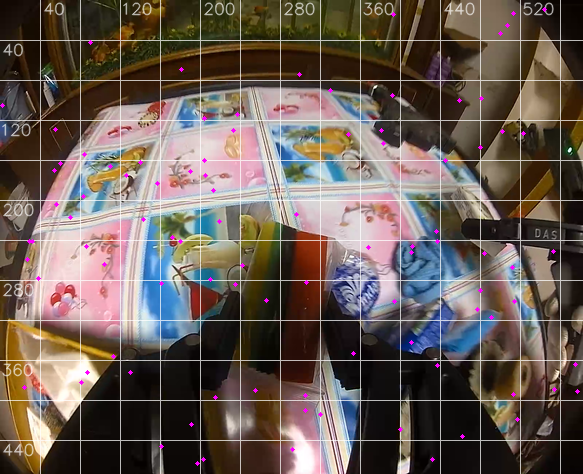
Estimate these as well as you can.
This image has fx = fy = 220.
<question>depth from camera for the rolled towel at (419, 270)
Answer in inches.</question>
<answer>The rolled towel at (419, 270) sits about 6.7 in away.</answer>
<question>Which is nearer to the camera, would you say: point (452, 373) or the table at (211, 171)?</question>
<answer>Closer: point (452, 373)</answer>
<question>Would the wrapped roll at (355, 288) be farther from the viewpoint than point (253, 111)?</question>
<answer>no</answer>
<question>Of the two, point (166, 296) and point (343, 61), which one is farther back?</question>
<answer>The more distant is point (343, 61).</answer>
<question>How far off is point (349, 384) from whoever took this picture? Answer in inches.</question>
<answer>About 2.6 in from the camera.</answer>
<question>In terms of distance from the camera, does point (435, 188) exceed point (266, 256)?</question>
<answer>yes</answer>
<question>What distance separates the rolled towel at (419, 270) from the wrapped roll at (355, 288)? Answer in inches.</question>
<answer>Straight line: 2.9 in.</answer>
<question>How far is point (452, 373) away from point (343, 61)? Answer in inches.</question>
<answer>Close to 47.7 in.</answer>
